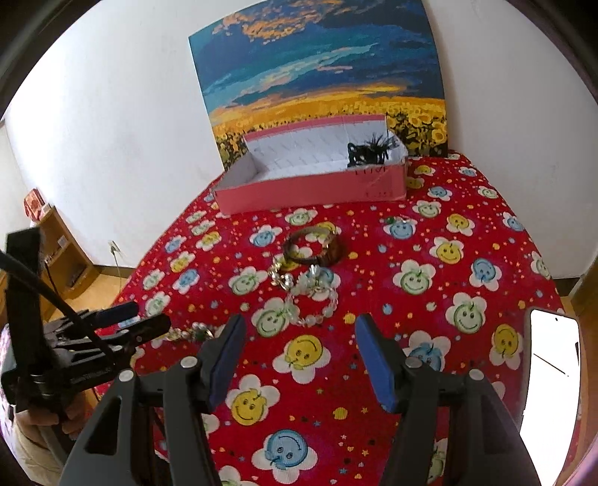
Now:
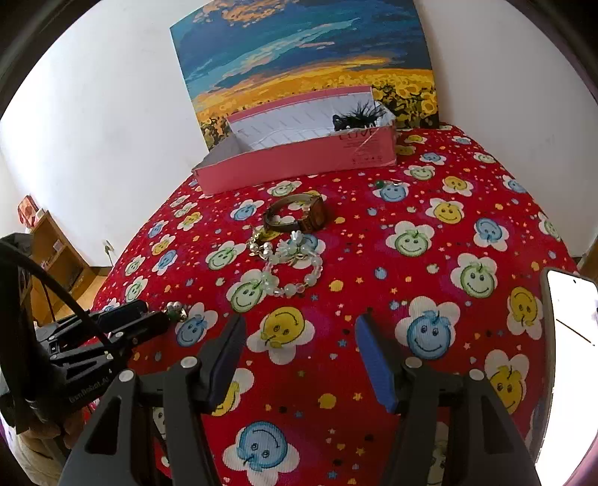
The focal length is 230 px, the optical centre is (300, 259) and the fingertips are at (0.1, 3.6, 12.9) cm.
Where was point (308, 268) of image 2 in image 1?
[326, 300]
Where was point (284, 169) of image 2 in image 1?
[301, 198]
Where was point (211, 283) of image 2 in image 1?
[236, 308]
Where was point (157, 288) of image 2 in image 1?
[181, 307]
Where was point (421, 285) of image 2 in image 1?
[420, 321]
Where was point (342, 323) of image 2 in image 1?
[354, 351]
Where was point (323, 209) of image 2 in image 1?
[338, 244]
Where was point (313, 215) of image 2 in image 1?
[330, 250]
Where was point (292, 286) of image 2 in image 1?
[312, 317]
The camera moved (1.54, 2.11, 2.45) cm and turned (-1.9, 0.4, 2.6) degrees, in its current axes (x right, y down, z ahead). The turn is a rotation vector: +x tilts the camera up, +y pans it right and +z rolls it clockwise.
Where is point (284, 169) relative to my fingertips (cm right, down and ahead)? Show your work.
In image 1: (301, 198)
Lens distortion: too large to triangulate
Depth by eye ~ 26.8 cm
Right of the camera ~ -1.9 cm
Down from the camera ~ -11.1 cm
Offset = (right, down, depth) - fingertips = (-1.9, -11.1, 26.8) - (0.1, 3.6, 12.9) = (-2.0, -14.7, 13.9) cm
Between the fingers? no
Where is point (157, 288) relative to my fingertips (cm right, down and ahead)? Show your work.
In image 1: (181, 307)
Lens distortion: too large to triangulate
Depth by eye ~ 20.1 cm
Right of the camera ~ -14.5 cm
Down from the camera ~ 3.0 cm
Offset = (right, down, depth) - fingertips = (-14.5, 3.0, 20.1) - (0.1, 3.6, 12.9) = (-14.6, -0.6, 7.2) cm
Between the fingers? no
